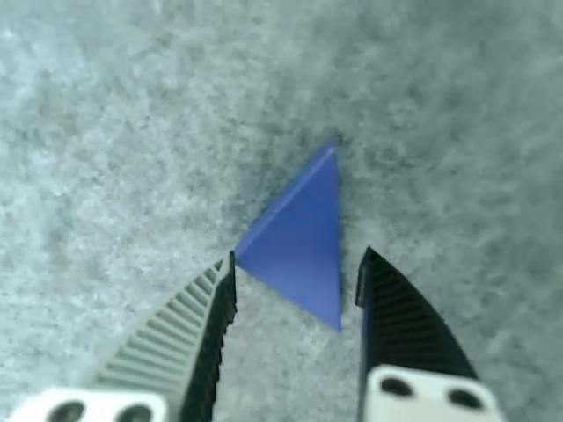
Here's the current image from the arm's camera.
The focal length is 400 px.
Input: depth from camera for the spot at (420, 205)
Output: about 129 mm
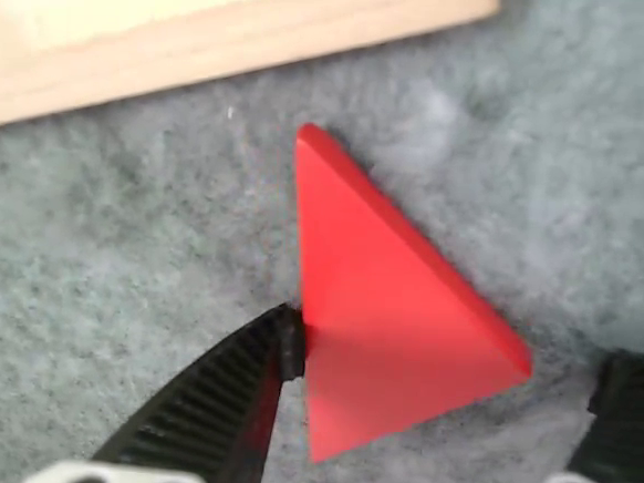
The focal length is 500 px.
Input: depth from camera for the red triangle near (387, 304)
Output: about 111 mm
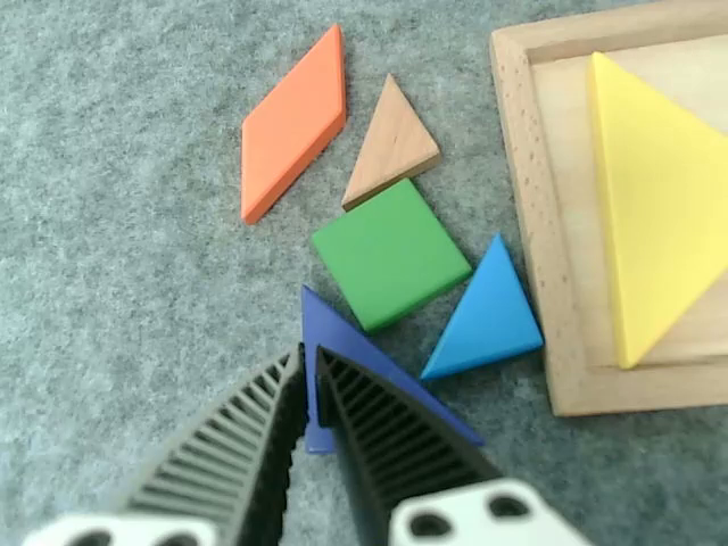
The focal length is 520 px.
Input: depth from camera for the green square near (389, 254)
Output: about 149 mm
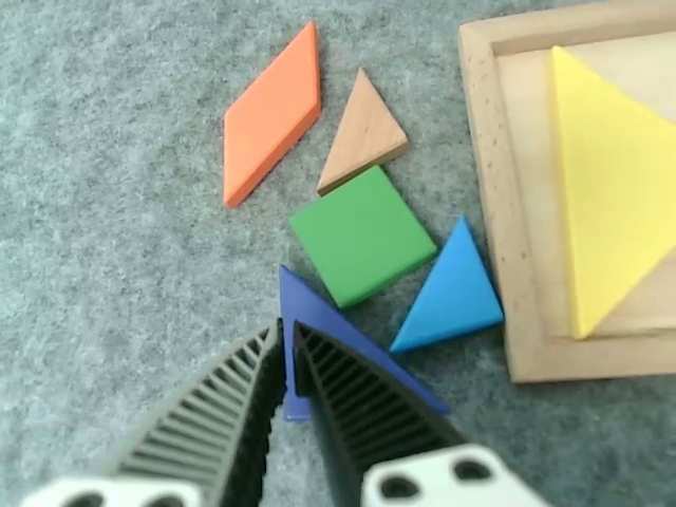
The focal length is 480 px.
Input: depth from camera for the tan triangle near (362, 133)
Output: about 162 mm
